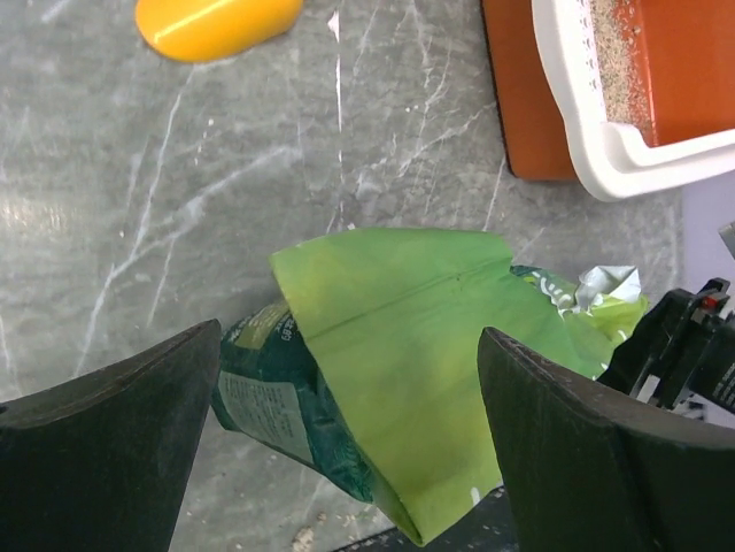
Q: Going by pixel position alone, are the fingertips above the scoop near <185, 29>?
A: no
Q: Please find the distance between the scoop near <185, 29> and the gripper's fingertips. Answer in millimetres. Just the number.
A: 246
